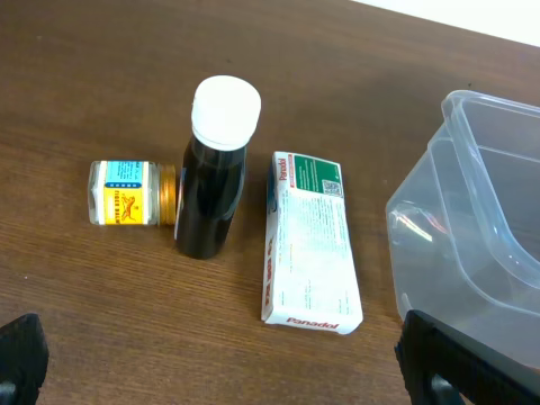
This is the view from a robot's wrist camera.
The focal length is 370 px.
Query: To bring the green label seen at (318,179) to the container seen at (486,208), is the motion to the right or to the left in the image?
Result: right
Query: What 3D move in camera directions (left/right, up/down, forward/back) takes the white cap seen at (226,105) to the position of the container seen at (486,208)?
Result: right: 4.8 inches / down: 1.8 inches / forward: 0.4 inches
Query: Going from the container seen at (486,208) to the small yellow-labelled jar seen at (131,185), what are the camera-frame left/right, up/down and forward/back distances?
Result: left: 7.0 inches / up: 0.5 inches / forward: 1.6 inches
